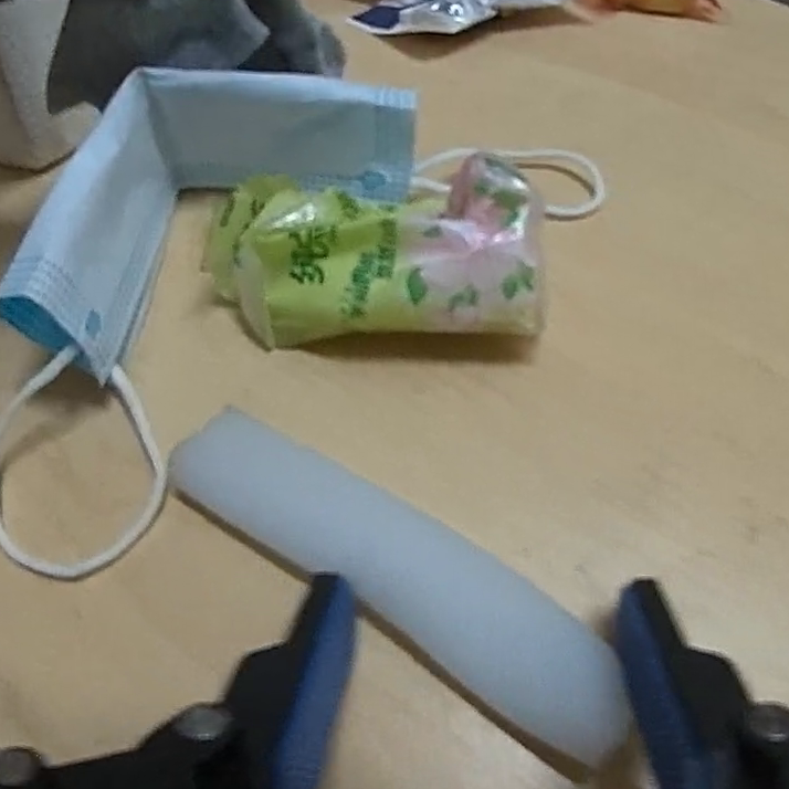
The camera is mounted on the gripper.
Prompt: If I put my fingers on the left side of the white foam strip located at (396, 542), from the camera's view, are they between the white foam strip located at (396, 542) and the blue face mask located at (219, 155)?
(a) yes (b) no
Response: a

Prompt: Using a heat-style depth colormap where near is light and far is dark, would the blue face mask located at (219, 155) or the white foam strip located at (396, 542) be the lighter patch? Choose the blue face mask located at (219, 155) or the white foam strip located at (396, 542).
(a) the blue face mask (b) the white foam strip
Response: b

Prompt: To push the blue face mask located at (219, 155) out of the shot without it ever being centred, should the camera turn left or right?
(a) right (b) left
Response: a

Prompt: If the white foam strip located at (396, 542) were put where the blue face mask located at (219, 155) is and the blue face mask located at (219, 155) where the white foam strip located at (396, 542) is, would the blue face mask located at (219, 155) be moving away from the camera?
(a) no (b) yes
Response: a

